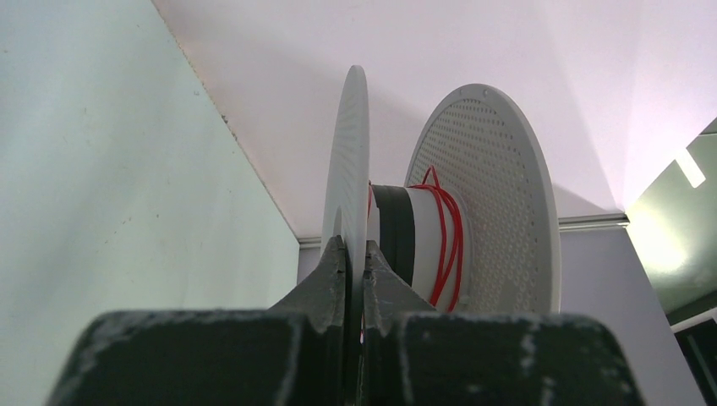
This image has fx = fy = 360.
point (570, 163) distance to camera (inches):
32.3
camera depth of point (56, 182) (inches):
12.7
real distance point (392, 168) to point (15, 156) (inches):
25.3
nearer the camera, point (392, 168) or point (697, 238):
point (392, 168)
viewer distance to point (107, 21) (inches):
15.7
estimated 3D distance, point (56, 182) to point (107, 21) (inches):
7.8
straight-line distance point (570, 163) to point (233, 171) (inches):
28.7
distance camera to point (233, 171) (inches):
26.8
